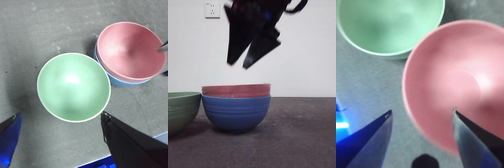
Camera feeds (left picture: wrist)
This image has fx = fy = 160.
so is the green bowl at 74,86 left of the tool tip or what
Answer yes or no.

no

What's the along-axis gap between the gripper tips and the green bowl at 74,86? No need to be exact.

It's 25 cm.

